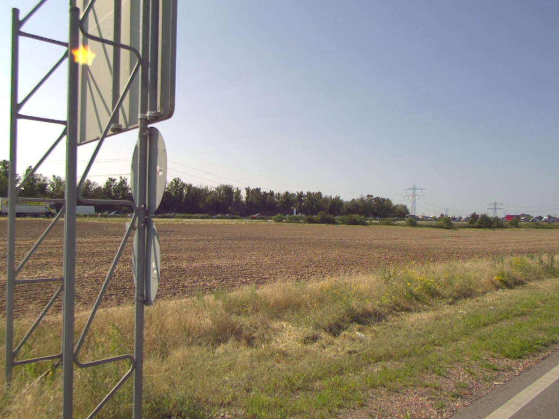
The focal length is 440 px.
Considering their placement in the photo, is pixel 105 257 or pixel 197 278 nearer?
pixel 197 278

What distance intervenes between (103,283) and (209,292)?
2725mm

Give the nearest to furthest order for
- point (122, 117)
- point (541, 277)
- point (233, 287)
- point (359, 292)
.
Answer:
point (122, 117) < point (359, 292) < point (233, 287) < point (541, 277)

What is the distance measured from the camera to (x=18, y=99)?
375cm

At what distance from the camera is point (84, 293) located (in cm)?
891

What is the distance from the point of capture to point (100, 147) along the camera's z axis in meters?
2.76

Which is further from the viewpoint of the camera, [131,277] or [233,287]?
[131,277]

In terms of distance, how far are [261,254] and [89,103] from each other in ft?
54.5

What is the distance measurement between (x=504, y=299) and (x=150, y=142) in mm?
8526

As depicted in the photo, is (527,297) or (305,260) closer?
(527,297)

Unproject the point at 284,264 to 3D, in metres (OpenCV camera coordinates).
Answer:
(0.13, 1.87, 15.90)

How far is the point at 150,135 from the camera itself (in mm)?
2964

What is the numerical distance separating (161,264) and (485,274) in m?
9.02

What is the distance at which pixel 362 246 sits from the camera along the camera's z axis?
90.3ft

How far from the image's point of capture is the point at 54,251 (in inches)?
626

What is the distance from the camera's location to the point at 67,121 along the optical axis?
4.05 meters

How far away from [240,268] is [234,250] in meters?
6.41

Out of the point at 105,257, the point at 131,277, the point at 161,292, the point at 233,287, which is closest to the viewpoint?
the point at 161,292

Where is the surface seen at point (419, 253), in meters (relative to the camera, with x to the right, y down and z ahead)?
(7.38, 2.29, 24.83)

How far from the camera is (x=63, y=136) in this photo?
13.3 ft

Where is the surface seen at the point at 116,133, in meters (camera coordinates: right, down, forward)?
(-1.06, -0.48, 2.81)

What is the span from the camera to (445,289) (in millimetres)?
9868

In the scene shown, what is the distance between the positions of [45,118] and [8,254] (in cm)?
1328
